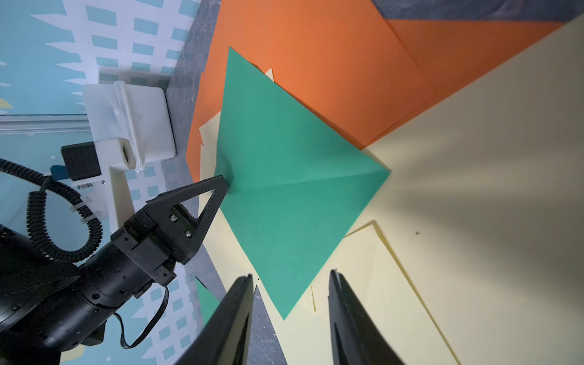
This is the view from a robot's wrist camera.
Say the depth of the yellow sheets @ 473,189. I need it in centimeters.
8.2 centimeters
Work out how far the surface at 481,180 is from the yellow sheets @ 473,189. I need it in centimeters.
0.4 centimeters
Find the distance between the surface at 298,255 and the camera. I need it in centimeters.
17.7 centimeters
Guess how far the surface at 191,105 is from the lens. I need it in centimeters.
32.6 centimeters
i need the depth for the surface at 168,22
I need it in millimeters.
321 millimeters
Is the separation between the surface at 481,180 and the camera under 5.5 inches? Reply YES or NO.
YES
